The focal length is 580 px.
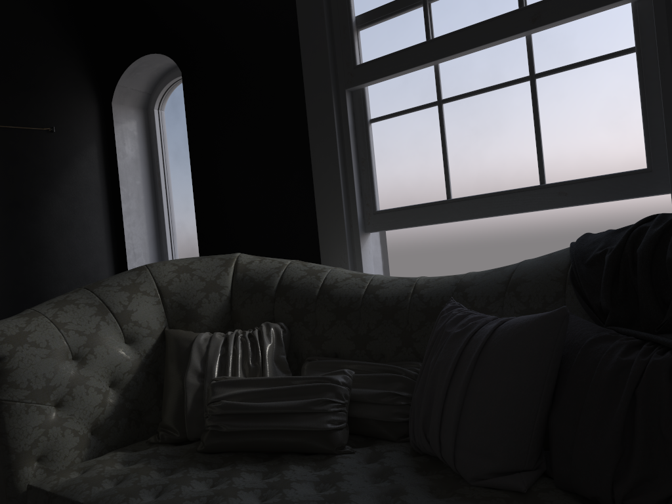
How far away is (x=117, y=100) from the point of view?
14.3ft

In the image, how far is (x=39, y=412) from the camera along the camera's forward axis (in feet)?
6.59

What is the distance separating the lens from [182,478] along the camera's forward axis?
172 centimetres

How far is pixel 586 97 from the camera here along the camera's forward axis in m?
2.29

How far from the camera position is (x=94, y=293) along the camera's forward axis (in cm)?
236

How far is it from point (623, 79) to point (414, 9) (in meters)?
0.98

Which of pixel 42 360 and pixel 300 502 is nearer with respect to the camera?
pixel 300 502

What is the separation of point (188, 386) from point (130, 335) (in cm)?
38

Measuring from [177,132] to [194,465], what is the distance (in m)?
3.15

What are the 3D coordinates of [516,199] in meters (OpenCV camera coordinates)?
(0.76, -0.27, 2.46)

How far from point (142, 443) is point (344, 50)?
2025mm

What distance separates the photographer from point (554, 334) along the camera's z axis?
57.0 inches

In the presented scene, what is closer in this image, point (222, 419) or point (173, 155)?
point (222, 419)

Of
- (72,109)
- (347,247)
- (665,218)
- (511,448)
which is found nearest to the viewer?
(511,448)

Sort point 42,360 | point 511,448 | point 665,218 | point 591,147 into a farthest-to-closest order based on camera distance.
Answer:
1. point 591,147
2. point 42,360
3. point 665,218
4. point 511,448

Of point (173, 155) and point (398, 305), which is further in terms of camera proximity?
point (173, 155)

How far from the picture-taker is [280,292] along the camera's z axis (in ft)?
8.05

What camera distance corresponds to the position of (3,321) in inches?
83.9

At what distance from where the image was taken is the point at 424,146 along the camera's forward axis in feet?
8.98

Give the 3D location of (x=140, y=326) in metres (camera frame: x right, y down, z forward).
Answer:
(-0.79, 0.25, 2.35)

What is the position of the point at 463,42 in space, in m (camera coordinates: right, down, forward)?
(0.55, -0.95, 2.51)

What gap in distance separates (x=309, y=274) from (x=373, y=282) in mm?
307

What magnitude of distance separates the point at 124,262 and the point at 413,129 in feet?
8.50
